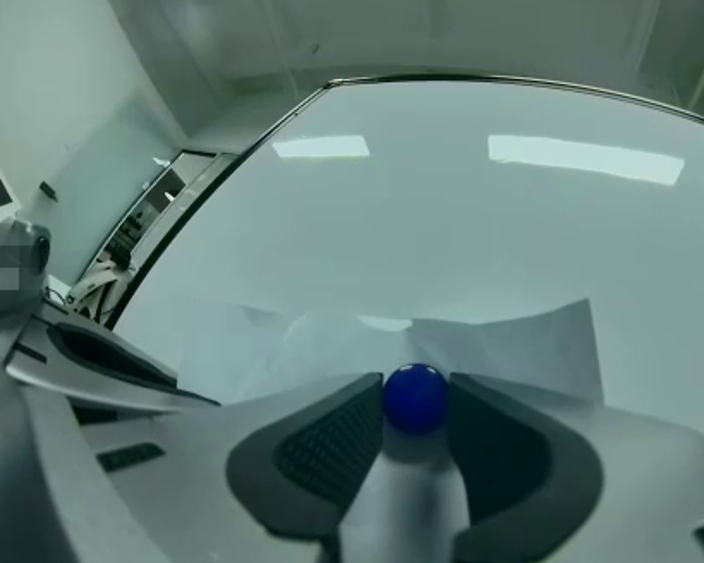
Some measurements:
### Find the distance between the paper located at (528, 342) and the camera. Report lengths in inches.
4.3 inches.

### Can you tell me which is farther away, the blue magnet located at (412, 400) or the point at (205, 100)?
The point at (205, 100).

### I'd like to know which is nearer the camera: the point at (248, 55) or the point at (354, 174).
The point at (354, 174).

### Give me the depth of the point at (253, 270). Report lengths in inches.
7.5 inches.

